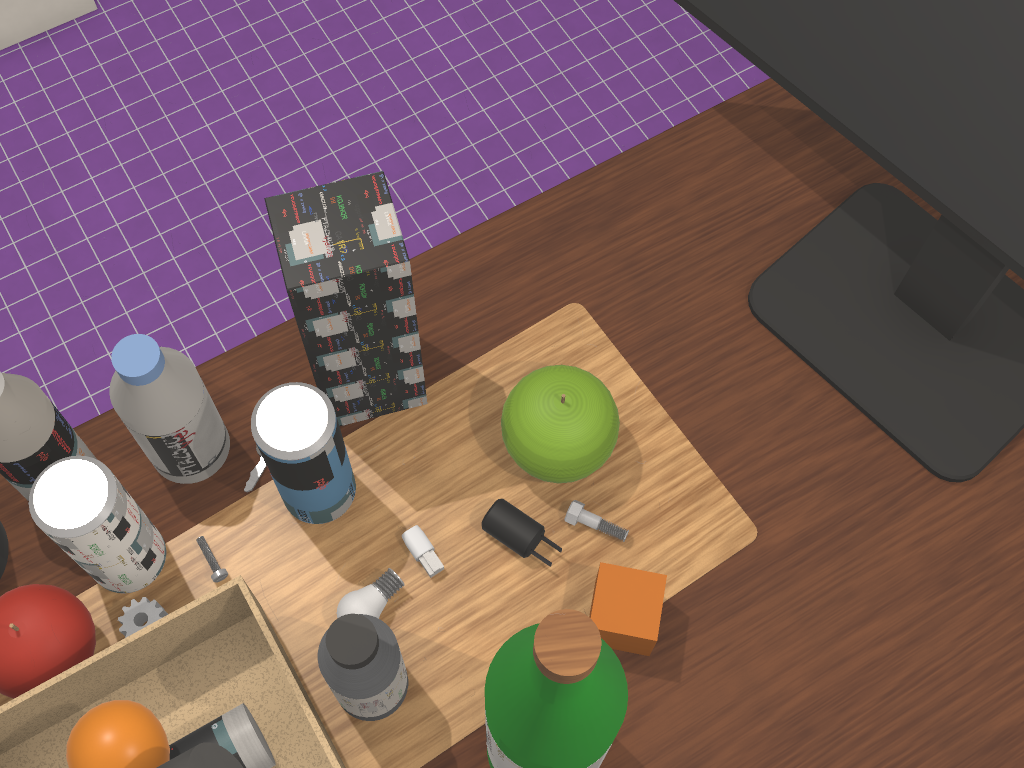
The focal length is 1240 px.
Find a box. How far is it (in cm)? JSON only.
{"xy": [351, 294], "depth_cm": 75.4}
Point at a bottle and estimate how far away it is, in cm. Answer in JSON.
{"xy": [167, 410], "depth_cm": 80.2}
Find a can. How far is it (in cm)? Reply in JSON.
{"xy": [304, 451], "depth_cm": 77.0}
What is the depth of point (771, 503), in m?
0.901
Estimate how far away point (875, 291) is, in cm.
96.4
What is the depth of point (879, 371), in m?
0.936
